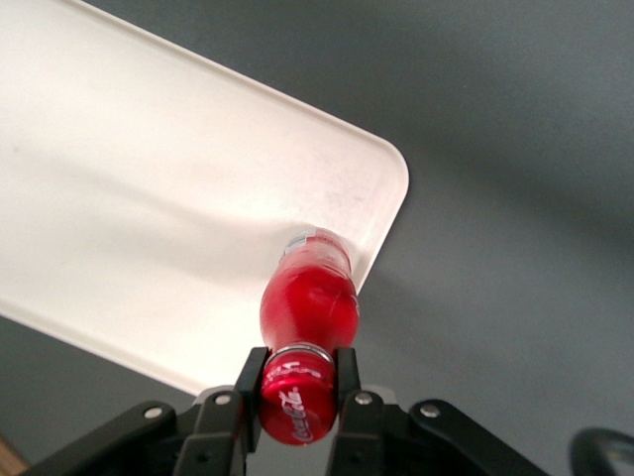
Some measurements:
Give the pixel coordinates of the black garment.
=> no black garment visible
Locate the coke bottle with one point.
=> (307,302)
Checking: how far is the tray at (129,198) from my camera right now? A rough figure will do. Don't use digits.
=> thirty-one centimetres
